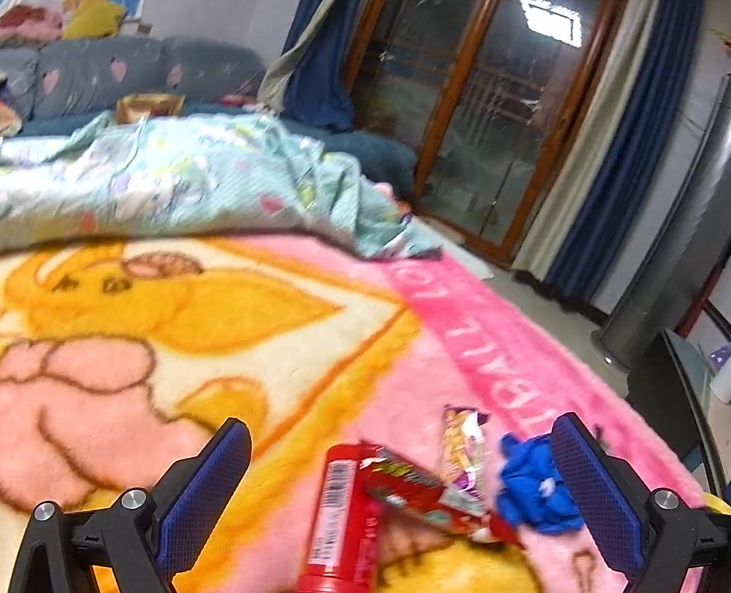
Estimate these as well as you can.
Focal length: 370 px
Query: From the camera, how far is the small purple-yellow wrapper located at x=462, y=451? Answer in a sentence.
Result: From the lens, the small purple-yellow wrapper located at x=462, y=451 is about 7.9 inches away.
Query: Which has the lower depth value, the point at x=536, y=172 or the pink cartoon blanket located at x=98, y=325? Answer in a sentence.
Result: Comparing the point at x=536, y=172 and the pink cartoon blanket located at x=98, y=325, the smaller distance from the camera belongs to the pink cartoon blanket located at x=98, y=325.
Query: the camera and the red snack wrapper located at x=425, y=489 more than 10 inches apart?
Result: no
